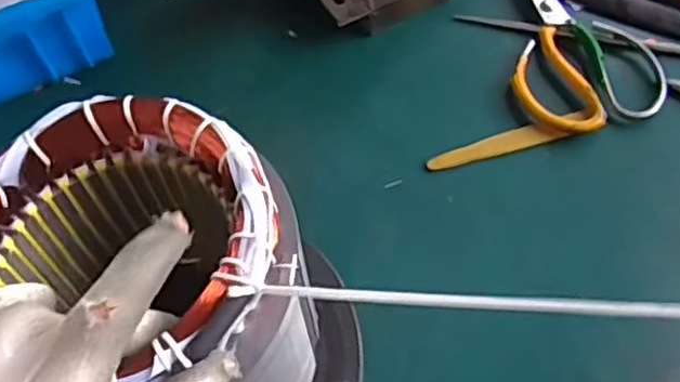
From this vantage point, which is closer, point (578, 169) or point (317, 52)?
point (578, 169)

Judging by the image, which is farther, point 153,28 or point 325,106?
point 153,28

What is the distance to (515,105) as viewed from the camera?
0.517 m

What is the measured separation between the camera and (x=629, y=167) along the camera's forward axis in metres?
0.494

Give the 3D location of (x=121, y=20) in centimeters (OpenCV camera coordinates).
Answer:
(-19.4, -15.3, 61.1)

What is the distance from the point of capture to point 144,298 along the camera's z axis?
0.236 metres

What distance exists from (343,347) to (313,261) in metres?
0.062

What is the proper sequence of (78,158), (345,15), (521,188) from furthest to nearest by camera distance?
(345,15) > (521,188) > (78,158)

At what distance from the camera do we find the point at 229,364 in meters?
0.259

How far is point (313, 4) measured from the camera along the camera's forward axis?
57.2 centimetres

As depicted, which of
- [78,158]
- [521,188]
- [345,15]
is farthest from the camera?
[345,15]

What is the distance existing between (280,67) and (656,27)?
0.302m

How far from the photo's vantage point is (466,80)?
533 mm

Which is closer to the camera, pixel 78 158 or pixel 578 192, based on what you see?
pixel 78 158

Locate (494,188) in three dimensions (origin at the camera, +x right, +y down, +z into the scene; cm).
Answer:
(10.6, -0.3, 48.7)

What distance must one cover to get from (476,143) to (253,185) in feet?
0.812

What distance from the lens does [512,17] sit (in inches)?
21.90

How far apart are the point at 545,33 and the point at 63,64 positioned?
1.263 ft

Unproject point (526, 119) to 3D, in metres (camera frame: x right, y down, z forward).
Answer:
(0.136, -0.053, 0.509)

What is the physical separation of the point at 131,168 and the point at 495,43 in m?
0.322

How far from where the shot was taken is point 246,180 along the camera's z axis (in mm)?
298

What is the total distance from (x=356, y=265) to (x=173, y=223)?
9.34 inches

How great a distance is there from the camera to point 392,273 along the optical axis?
1.536 ft
